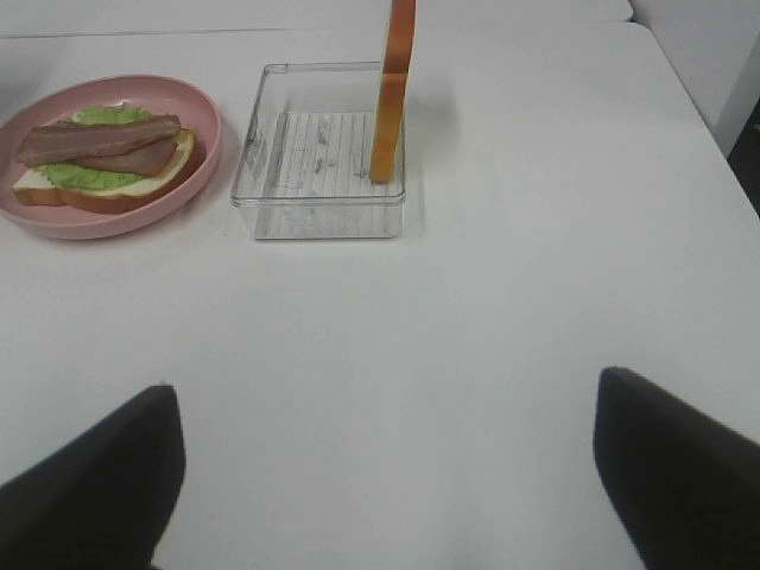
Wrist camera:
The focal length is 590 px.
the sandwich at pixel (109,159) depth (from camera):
0.503 m
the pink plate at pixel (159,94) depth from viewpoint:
0.588 m
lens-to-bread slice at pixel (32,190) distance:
0.494 m
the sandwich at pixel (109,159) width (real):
0.147 m
